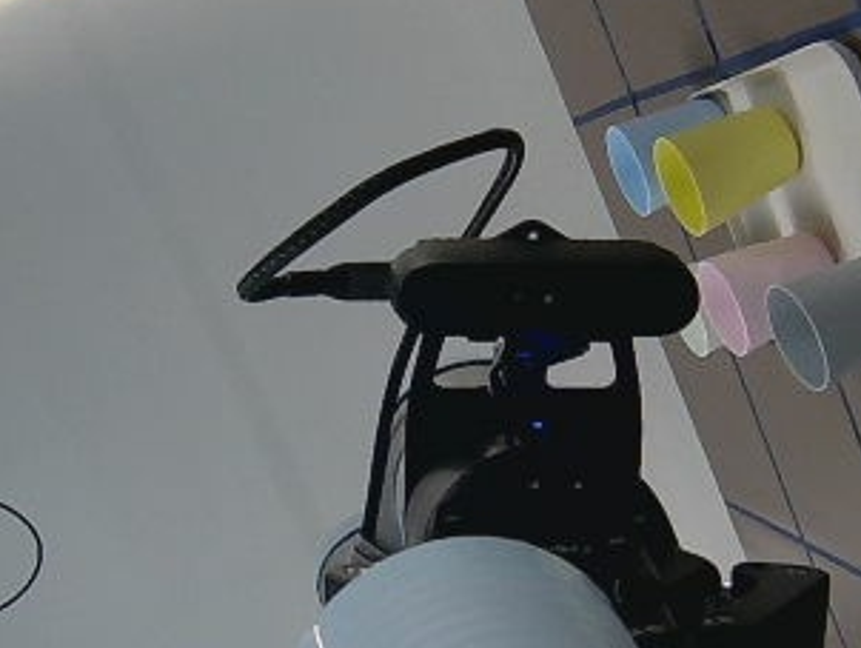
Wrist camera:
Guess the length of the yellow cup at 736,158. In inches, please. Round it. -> about 4 in
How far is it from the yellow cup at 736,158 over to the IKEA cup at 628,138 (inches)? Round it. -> about 5 in
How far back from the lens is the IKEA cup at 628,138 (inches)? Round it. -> about 41 in
